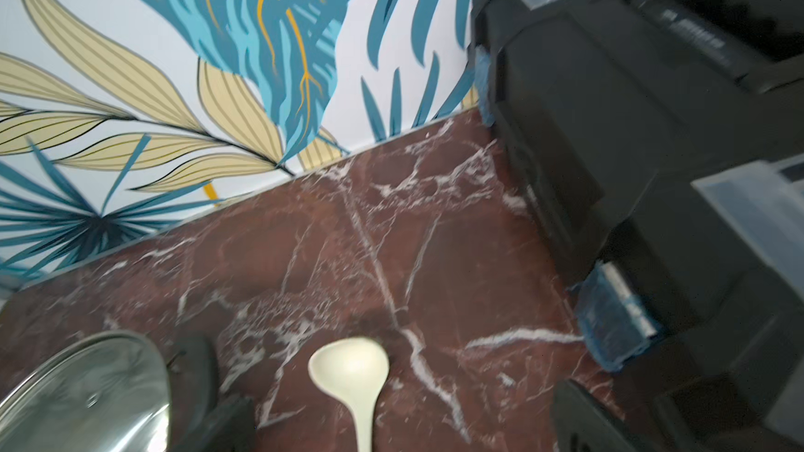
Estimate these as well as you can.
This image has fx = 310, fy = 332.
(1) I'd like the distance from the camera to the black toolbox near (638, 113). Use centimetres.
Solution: 17.7 cm
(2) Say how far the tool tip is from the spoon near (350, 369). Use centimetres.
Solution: 23.4 cm
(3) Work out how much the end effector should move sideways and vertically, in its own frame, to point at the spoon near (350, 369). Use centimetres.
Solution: 5.2 cm left, then 17.2 cm down
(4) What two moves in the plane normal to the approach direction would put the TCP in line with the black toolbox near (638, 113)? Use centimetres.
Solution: 13.4 cm right, then 5.9 cm up
